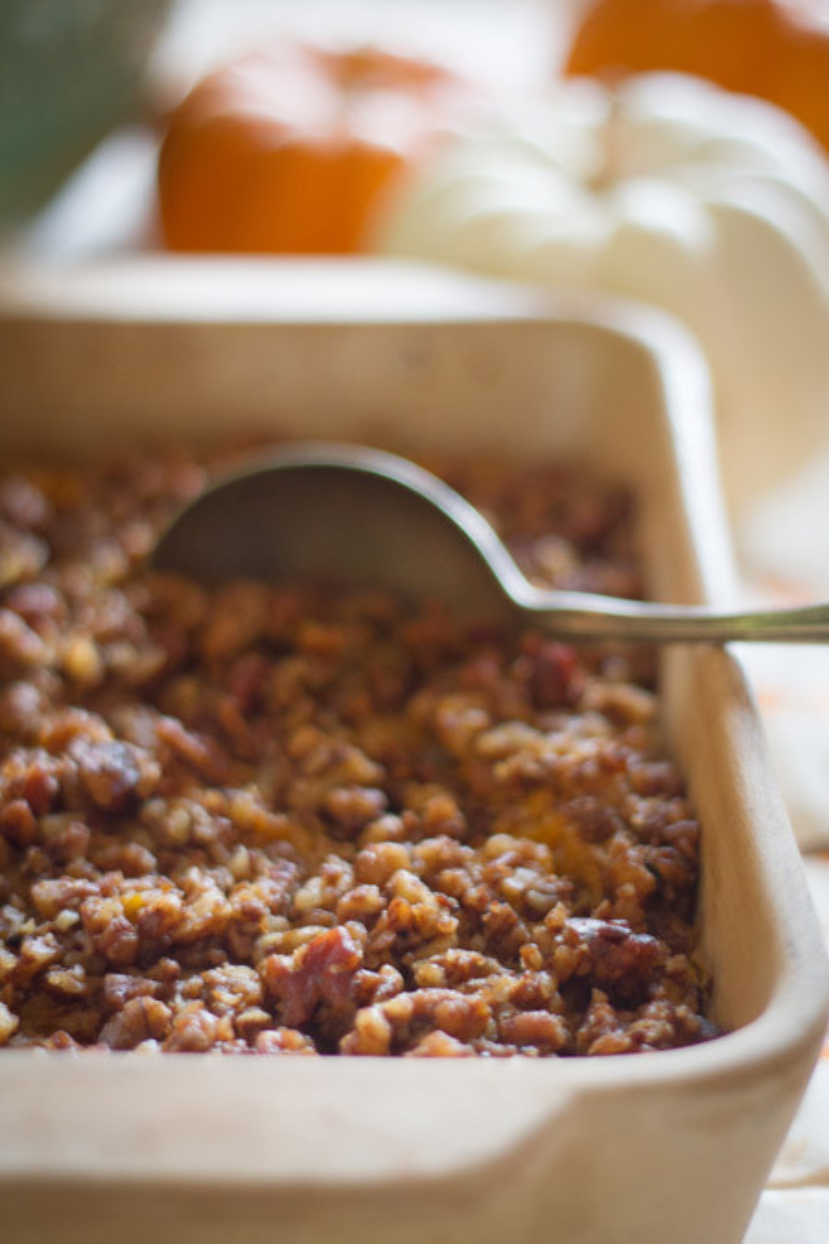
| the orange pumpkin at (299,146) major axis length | 95 mm |
